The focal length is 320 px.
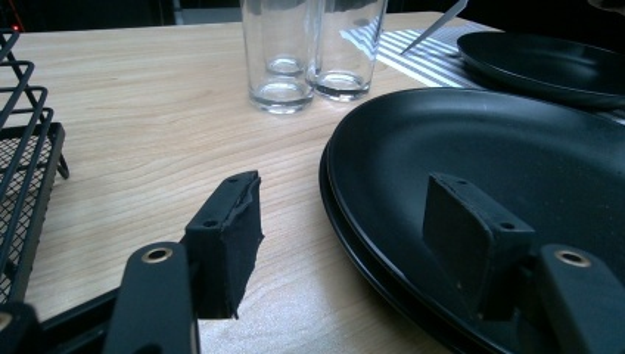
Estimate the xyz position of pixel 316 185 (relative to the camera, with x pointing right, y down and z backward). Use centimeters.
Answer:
(0.2, 0.4, -20.1)

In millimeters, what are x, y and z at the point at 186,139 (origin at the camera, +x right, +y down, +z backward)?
(-92, -28, -230)

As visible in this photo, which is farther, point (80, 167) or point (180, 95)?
point (180, 95)

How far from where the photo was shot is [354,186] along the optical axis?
15.3 centimetres

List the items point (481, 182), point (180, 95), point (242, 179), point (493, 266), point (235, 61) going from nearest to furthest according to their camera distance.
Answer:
point (493, 266) → point (242, 179) → point (481, 182) → point (180, 95) → point (235, 61)

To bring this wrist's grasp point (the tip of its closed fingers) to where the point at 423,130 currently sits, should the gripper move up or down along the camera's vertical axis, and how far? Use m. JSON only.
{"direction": "up", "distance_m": 0.040}

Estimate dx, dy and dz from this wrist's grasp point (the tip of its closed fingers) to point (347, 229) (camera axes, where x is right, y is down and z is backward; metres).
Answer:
(0.004, 0.013, -0.018)

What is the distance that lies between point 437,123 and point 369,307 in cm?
14.5

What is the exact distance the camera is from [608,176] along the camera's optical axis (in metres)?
0.193

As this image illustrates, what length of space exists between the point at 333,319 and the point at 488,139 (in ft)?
0.545

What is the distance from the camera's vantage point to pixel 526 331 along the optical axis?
0.066 metres

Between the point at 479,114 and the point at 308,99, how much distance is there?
13.4 centimetres

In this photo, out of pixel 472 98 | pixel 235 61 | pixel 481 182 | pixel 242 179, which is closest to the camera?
pixel 242 179

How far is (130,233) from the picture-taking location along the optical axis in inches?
6.33

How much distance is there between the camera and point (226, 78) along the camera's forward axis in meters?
0.319

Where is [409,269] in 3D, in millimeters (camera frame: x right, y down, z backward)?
(33, 32, -112)

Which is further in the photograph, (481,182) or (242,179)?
(481,182)

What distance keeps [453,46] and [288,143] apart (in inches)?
14.53

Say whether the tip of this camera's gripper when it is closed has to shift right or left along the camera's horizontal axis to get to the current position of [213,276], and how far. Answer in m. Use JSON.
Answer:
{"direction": "left", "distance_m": 0.032}

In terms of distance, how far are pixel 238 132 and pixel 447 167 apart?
0.150 metres

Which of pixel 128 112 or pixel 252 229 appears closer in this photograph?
pixel 252 229

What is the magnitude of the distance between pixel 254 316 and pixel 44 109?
154 mm

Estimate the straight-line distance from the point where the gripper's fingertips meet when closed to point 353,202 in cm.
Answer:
2.6

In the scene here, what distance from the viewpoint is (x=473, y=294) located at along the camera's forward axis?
0.246 ft

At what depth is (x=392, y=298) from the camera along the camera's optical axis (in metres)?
0.110

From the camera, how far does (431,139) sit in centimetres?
21.5

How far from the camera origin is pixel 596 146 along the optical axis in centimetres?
20.7
